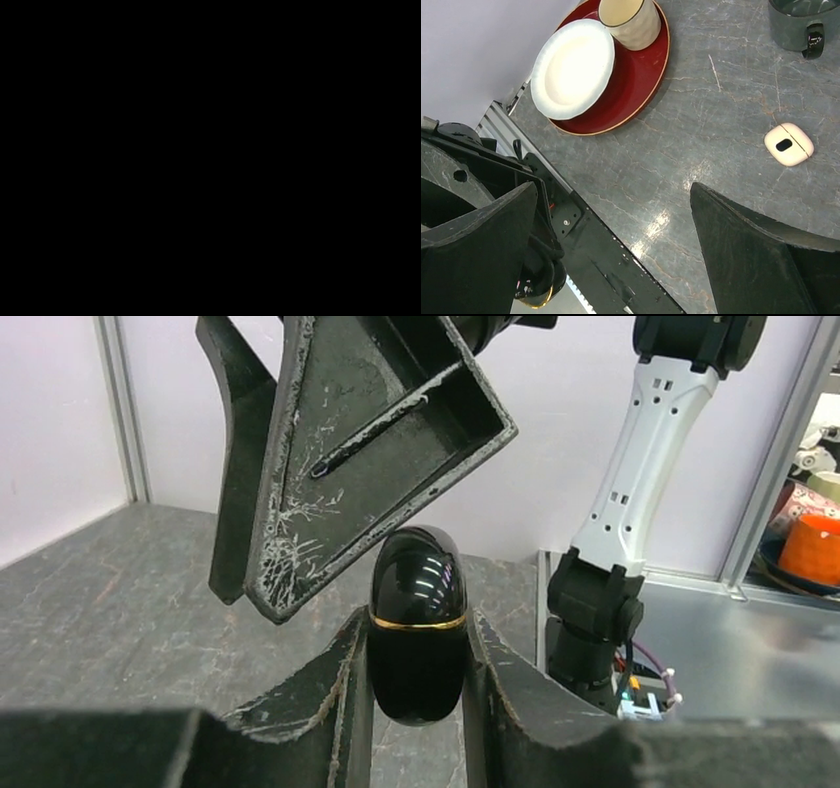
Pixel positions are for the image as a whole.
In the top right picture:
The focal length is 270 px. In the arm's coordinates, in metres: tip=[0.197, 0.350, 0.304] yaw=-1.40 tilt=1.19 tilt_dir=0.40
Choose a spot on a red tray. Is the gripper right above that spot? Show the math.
Red tray: pixel (635, 77)
Spot straight below the gripper: (713, 209)
Gap right in the image ≈ -0.115 m
Gap up in the image ≈ 0.241 m
Image right, in the arm's axes = (cos(yaw), sin(yaw)) = (cos(-1.40), sin(-1.40)) = (0.170, -0.985)
Image up, in the arm's axes = (-sin(yaw), cos(yaw)) = (0.985, 0.170)
Move = gap right × image right + gap up × image up = -0.115 × (0.170, -0.985) + 0.241 × (0.985, 0.170) = (0.218, 0.154) m
New position = tip + move = (0.197, 0.350) + (0.218, 0.154) = (0.415, 0.504) m
Distance to move = √(0.218² + 0.154²) = 0.267 m
Lined up (within 0.02 m)? 0.267 ≥ 0.02, so no
